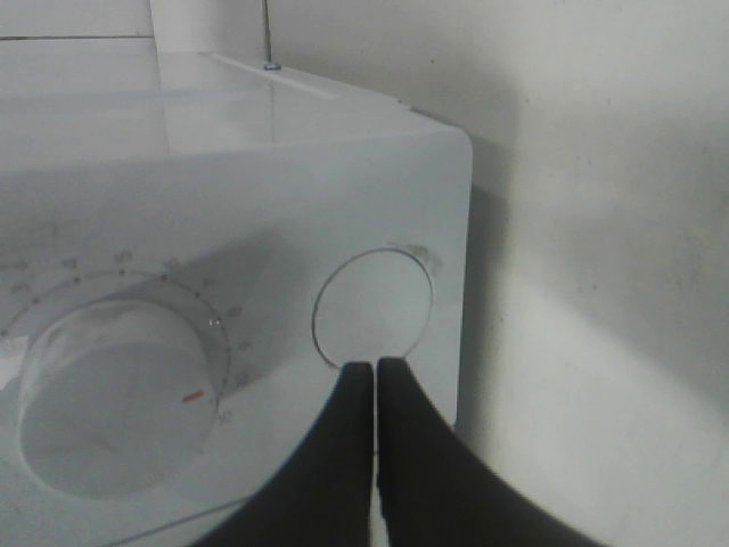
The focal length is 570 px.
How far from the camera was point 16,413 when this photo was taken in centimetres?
11.8

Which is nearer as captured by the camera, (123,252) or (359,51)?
(123,252)

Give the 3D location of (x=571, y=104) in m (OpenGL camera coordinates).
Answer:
(0.050, 0.036, -0.138)

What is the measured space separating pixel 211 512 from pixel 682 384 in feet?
0.39

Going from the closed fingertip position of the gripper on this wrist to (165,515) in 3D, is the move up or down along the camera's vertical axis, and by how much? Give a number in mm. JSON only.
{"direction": "down", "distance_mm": 35}

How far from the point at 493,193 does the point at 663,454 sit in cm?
8.0

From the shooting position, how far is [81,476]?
0.372ft

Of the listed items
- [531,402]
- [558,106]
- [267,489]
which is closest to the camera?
[267,489]

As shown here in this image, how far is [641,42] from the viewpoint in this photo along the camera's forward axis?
0.389ft

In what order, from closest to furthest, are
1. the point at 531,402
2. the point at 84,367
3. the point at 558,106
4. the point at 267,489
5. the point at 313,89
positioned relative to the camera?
the point at 267,489, the point at 84,367, the point at 558,106, the point at 531,402, the point at 313,89

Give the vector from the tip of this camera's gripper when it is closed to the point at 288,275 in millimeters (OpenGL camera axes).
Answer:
(-18, 26, -14)

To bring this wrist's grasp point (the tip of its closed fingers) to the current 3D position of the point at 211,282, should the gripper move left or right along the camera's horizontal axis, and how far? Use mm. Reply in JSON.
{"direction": "left", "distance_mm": 34}

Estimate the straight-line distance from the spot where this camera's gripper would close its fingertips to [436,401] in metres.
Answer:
0.06

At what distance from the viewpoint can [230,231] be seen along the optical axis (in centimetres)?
12.5

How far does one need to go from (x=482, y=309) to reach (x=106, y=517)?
4.61 inches

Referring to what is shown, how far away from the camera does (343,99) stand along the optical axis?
197 millimetres

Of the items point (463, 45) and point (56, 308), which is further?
point (463, 45)

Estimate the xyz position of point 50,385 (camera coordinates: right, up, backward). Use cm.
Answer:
(-5.8, -2.5, -10.6)

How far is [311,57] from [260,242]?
0.18m

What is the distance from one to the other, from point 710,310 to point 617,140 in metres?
0.04

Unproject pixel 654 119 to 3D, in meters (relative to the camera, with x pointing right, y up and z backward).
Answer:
(0.059, 0.027, -0.118)

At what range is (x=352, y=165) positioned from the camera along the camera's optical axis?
0.13 metres

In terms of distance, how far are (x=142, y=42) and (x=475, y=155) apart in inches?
31.81

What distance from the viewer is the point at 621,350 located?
0.433 feet

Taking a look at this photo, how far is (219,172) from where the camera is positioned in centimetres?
12.0

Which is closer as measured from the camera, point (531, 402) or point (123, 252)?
point (123, 252)

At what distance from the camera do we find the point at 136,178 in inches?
4.49
